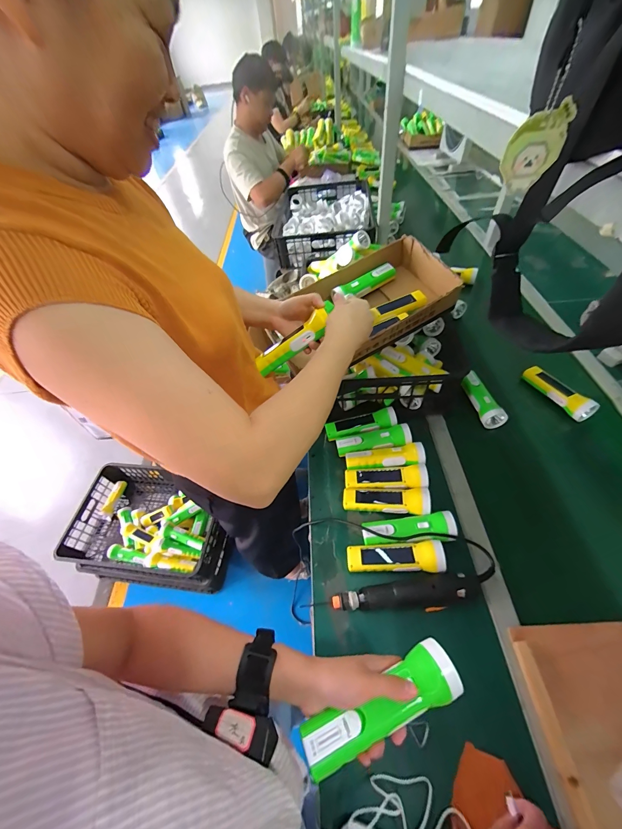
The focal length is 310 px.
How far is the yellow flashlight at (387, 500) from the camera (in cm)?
63.3
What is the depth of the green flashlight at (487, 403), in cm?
77.3
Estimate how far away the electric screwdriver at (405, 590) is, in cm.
53.6
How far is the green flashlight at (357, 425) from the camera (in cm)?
74.5
